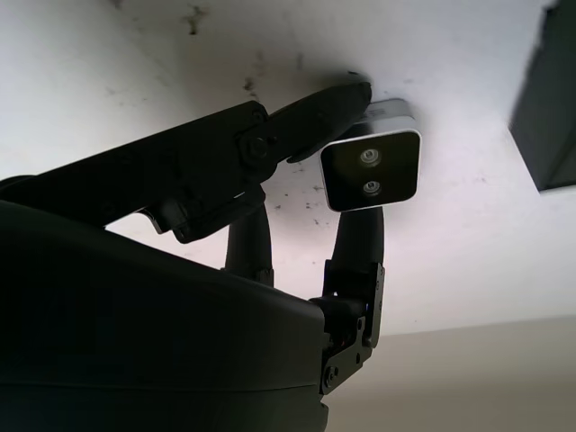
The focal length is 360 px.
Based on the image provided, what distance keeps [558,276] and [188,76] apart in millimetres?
440

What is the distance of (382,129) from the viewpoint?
0.126 metres

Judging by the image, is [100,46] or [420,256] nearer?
[100,46]

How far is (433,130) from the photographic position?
168 mm

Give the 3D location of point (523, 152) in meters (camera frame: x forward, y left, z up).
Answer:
(0.152, -0.099, 0.028)

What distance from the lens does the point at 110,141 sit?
0.165 metres

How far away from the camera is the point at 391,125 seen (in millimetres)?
127

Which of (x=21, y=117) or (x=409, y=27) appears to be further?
(x=21, y=117)

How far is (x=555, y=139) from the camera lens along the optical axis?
0.124m

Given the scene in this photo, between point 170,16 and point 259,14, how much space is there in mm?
29

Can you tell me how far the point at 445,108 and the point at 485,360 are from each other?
0.683 meters

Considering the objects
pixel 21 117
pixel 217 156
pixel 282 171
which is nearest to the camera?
pixel 217 156

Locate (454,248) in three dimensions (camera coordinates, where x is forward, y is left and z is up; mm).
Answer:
(306, -138, -28)

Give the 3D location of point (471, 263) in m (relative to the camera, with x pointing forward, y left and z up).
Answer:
(0.341, -0.170, -0.045)

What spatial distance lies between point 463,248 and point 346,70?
22.8cm

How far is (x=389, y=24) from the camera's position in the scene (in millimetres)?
121

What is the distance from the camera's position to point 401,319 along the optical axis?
1.843ft

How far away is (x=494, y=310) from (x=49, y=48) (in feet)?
1.994

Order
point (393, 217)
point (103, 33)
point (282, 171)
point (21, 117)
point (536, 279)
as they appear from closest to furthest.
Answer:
point (103, 33), point (21, 117), point (282, 171), point (393, 217), point (536, 279)

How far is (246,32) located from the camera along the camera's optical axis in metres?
0.121

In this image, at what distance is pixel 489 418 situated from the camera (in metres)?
0.659

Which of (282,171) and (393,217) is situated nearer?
(282,171)

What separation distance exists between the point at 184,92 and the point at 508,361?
2.488 feet
